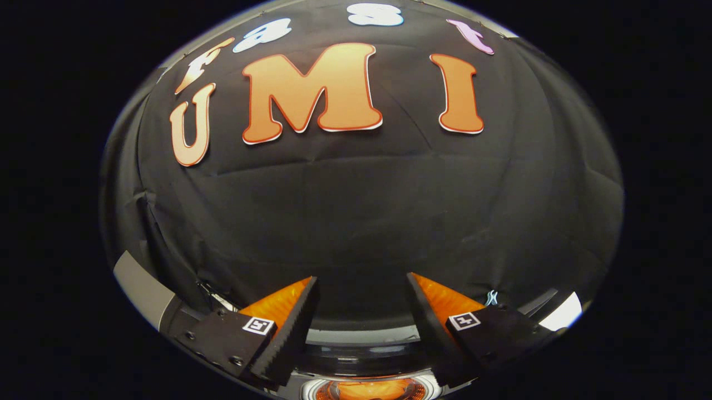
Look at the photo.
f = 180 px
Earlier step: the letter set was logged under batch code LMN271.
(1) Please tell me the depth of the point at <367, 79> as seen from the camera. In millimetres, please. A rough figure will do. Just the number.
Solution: 357
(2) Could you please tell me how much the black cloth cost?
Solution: I can't tell from the photo.
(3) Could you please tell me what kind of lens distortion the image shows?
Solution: Strong fisheye distortion
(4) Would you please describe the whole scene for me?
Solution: A fisheye view shows a wrinkled black cloth with colourful cut-out letters spelling "Fast UMI" near the top. Two dark gripper fingers with orange parts and small square black-and-white markers reach in from the bottom. The corners of the image are black.
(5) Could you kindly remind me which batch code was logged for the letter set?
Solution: LMN271
